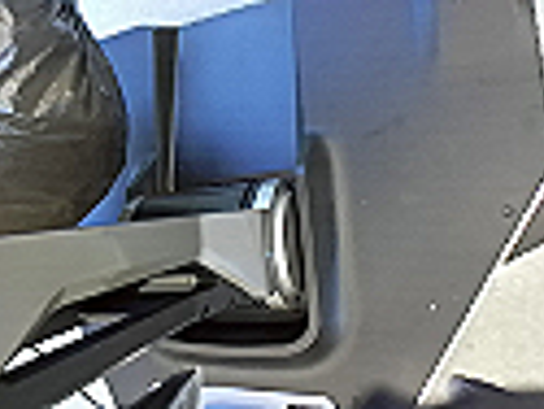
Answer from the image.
> How much further from the lens than the spot at pixel 119,128 is the spot at pixel 211,124?
143 mm
> What's the z-distance of the spot at pixel 19,32 from the camera?
263 mm
> What is the distance between the camera and the spot at pixel 219,241?
304 mm
